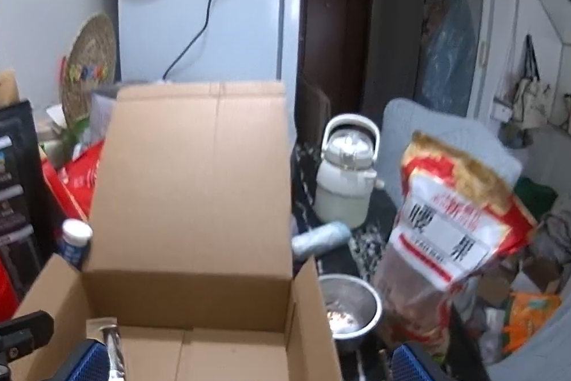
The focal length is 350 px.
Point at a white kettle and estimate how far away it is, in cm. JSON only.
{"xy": [345, 180], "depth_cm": 54.8}
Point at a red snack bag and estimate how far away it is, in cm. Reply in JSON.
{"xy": [459, 218], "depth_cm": 30.4}
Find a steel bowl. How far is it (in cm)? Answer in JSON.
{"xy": [351, 301], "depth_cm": 42.0}
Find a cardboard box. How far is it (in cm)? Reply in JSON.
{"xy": [190, 218], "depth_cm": 37.7}
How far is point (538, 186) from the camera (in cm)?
152.5
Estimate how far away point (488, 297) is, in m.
1.274
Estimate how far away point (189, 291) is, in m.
0.374
